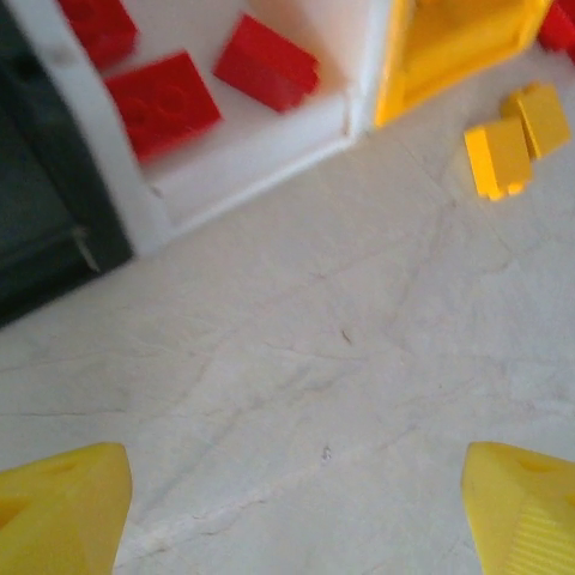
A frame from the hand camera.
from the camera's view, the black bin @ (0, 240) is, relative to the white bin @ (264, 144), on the left.
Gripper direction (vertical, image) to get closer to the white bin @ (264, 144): up.
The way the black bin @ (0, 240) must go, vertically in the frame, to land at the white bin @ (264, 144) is up.
